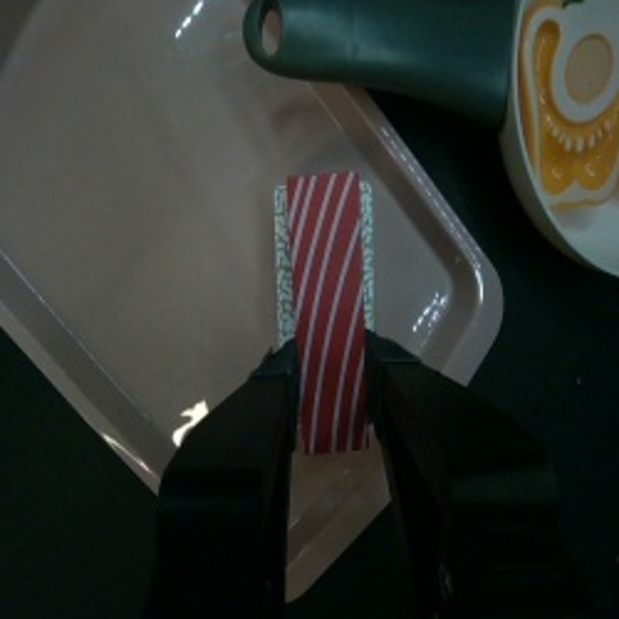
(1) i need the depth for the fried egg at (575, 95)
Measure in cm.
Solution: 12.9 centimetres
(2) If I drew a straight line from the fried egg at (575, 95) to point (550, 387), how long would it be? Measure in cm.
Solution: 9.0 centimetres
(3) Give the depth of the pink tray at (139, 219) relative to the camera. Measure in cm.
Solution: 15.8 centimetres
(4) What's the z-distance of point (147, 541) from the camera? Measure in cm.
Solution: 17.8 centimetres
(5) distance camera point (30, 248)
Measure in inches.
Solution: 6.2 inches
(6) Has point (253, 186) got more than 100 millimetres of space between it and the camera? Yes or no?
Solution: Yes
